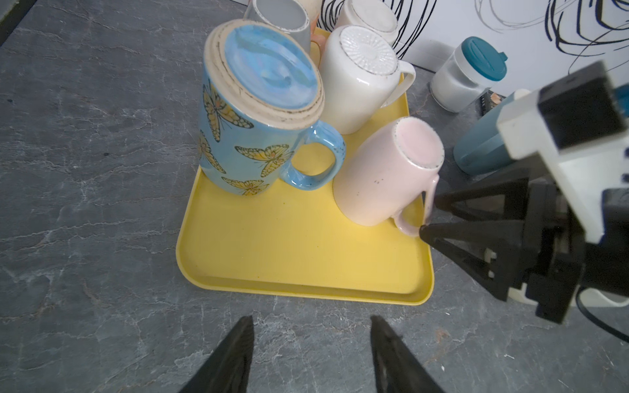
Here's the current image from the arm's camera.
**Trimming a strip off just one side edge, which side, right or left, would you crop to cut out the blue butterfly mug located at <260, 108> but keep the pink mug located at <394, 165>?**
left

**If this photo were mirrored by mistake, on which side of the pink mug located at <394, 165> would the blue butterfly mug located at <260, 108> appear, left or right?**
right

